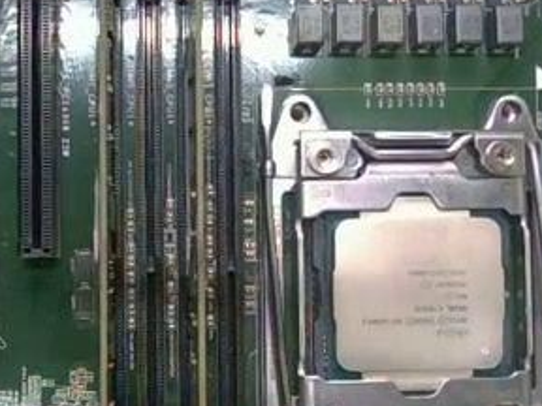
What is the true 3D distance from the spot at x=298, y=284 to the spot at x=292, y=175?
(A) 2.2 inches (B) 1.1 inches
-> B
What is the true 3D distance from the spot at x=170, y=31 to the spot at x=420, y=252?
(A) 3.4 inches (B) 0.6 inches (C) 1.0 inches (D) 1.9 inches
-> A
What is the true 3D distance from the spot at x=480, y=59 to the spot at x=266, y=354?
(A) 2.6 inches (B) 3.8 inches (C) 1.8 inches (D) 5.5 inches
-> B
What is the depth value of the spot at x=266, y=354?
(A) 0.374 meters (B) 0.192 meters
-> B
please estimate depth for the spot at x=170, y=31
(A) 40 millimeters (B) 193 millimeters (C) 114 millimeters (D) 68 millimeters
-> B
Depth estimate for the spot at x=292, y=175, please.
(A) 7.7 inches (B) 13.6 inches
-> A
